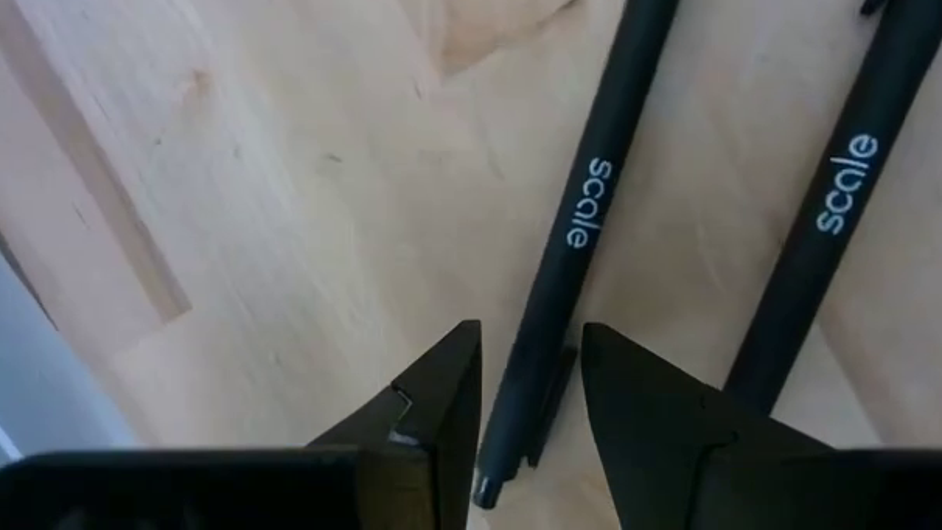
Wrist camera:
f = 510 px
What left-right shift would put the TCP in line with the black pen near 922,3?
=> I'd say 66 mm right.
